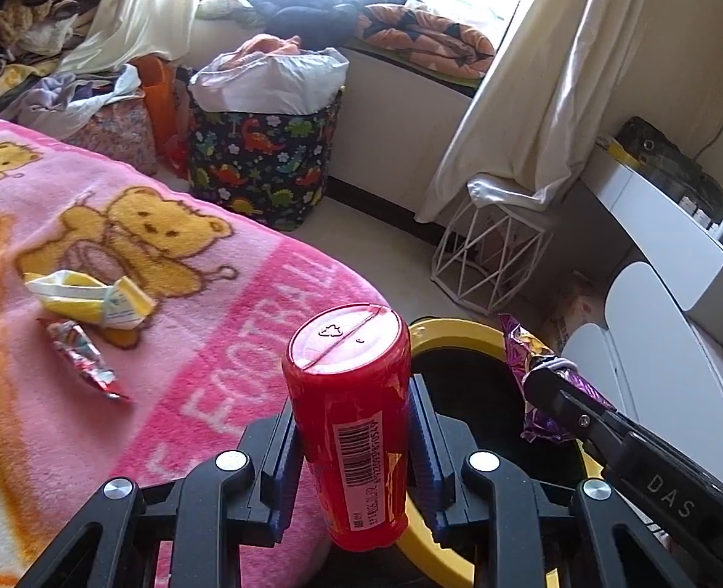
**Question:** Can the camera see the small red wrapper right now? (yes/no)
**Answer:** Yes.

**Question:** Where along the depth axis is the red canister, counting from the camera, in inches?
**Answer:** 3.4 inches.

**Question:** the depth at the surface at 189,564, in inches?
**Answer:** 1.8 inches.

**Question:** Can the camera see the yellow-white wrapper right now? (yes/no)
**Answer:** Yes.

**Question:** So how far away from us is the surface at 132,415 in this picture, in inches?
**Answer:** 8.4 inches.

